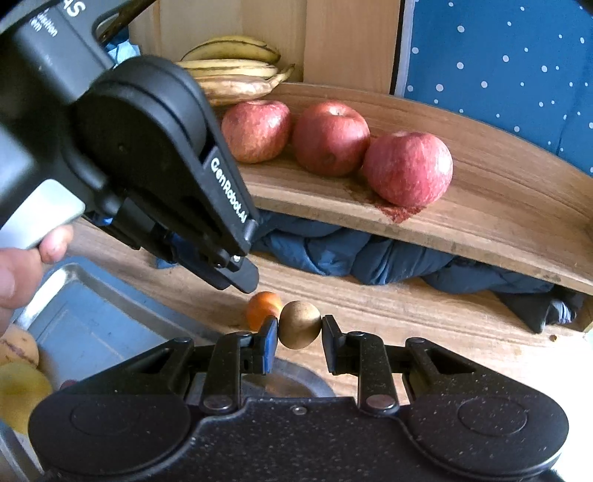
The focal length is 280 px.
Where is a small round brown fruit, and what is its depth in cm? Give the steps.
Location: (299, 324)
Edges: (300, 300), (300, 349)
Apparent span = 349 - 300 = 49 px
Physical span ≈ 2.7 cm
Depth = focal length × physical span / apparent span = 280 × 2.7 / 49 = 15.4 cm
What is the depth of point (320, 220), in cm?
20.7
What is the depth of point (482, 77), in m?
0.173
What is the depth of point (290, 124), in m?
0.225
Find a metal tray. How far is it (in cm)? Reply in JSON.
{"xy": [92, 314], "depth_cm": 19.1}
